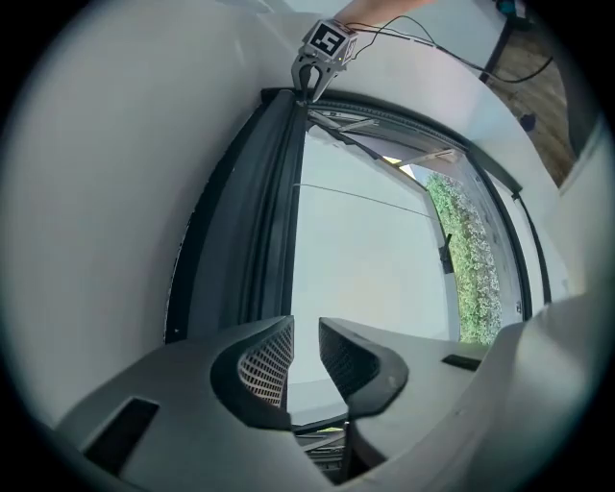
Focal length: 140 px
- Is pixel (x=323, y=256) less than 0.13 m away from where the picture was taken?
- no
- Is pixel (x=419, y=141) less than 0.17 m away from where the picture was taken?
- no
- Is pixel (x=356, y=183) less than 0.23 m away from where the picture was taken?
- no
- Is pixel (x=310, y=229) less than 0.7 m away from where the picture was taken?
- yes
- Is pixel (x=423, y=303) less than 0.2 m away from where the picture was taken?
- no
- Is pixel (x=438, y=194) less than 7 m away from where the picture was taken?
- yes
